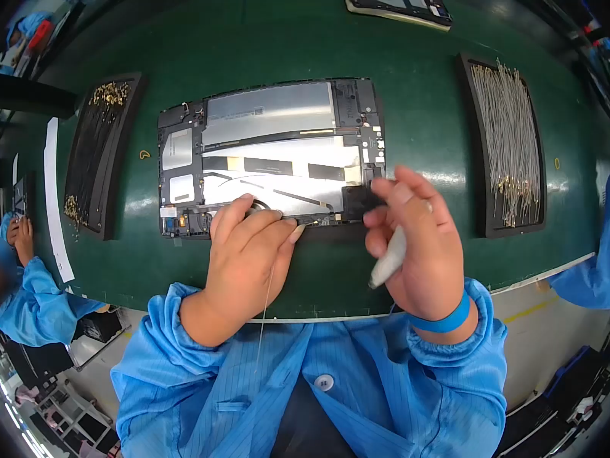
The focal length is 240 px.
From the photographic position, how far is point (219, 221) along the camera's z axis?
0.644 feet

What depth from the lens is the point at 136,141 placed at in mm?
238

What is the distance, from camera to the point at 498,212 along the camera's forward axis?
0.228m

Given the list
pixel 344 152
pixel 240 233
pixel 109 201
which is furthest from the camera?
pixel 109 201

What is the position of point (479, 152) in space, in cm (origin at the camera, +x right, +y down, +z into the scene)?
(21.2, -9.2, 21.4)

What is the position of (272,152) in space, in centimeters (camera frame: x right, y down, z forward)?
(-3.1, -7.3, 21.4)

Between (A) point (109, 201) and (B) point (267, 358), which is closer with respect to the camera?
(B) point (267, 358)

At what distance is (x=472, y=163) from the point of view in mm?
229

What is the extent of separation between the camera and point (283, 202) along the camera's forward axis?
222 mm

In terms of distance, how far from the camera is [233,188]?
0.726ft

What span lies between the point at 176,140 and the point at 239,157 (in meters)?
0.082

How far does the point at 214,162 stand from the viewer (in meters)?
0.217

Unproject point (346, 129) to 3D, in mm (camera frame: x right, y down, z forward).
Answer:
(40, -94, 206)

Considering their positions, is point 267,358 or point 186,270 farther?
point 186,270

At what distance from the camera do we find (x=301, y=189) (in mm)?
219

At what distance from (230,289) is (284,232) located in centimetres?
6.6

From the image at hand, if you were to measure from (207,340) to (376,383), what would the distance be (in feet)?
0.561

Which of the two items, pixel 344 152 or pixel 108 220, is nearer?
pixel 344 152

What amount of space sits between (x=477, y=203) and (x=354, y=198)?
0.564 feet

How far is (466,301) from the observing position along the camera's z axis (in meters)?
0.150

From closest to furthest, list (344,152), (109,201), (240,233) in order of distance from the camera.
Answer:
(240,233), (344,152), (109,201)

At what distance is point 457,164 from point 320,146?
0.173m

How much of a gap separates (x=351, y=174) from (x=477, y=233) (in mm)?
189
